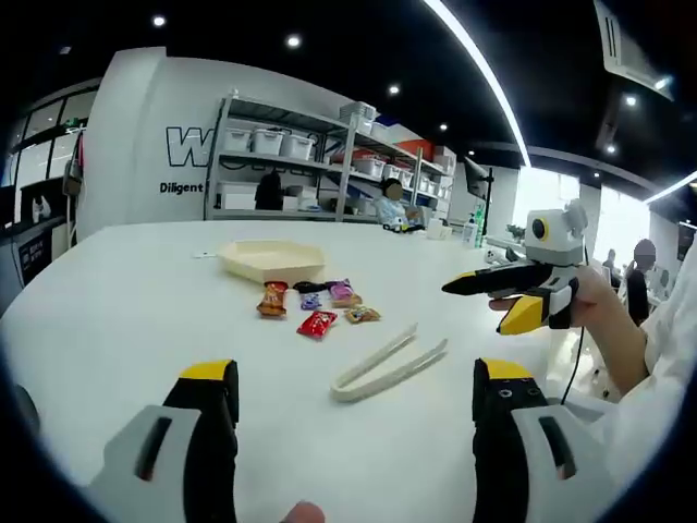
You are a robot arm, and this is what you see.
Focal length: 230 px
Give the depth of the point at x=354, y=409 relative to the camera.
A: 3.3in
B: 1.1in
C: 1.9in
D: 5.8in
D: 5.8in
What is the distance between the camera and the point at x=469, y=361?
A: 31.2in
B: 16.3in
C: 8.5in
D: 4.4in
C: 8.5in
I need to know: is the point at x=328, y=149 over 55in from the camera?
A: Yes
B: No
A: Yes
